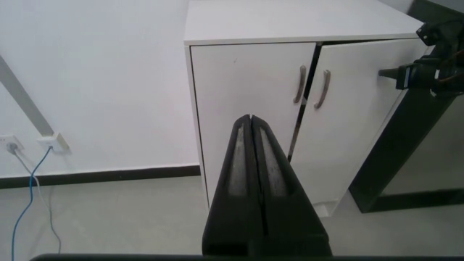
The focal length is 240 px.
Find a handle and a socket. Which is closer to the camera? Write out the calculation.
Handle: at (317, 104), depth: about 54.9 cm
Socket: at (54, 141), depth: about 87.7 cm
Compare the depths: 54.9 < 87.7
Closer to the camera: handle
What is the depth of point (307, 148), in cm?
67.0
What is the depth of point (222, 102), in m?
0.520
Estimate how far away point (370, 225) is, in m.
0.990
